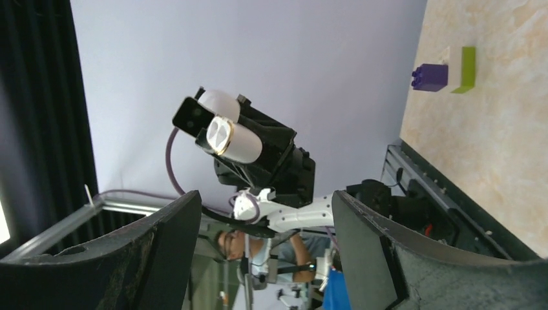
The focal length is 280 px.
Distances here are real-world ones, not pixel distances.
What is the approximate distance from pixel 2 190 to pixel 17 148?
10.49 inches

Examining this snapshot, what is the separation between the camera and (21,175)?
1.812 metres

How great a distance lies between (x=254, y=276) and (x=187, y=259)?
911 mm

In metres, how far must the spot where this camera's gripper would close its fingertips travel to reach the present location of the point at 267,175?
0.120

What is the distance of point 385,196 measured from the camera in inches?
19.34

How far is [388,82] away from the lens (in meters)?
0.740

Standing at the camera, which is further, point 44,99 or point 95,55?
point 44,99

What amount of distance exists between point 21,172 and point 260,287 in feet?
6.093

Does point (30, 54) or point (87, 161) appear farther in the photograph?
point (87, 161)

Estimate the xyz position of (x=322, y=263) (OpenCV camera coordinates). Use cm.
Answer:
(25.4, 55.9, 145.8)

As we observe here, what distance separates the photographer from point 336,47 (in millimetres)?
727

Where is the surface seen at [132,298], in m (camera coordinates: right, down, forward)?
(-0.038, 0.038, 0.074)

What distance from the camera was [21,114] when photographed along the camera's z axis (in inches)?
69.76

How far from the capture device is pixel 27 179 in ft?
6.073

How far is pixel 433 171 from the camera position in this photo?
53.0 centimetres

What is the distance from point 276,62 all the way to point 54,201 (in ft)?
7.378

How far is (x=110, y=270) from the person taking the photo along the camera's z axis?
6.4 centimetres

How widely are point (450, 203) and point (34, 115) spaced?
2380 millimetres

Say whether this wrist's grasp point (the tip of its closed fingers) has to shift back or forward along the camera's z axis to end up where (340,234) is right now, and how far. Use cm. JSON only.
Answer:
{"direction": "back", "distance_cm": 1.8}

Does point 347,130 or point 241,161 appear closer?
point 241,161

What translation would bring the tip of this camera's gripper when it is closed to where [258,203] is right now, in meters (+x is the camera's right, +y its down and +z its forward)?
(-0.026, 0.065, 0.370)

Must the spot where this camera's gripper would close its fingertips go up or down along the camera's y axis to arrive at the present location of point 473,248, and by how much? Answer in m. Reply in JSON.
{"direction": "down", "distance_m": 0.107}

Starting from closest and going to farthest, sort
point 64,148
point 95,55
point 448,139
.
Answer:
point 448,139 → point 95,55 → point 64,148

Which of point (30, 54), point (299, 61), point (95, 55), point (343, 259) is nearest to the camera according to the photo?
point (343, 259)

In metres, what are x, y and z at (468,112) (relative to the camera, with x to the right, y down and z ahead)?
(0.301, -0.070, 0.429)

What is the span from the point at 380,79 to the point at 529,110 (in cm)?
45.6

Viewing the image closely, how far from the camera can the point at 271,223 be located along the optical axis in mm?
609
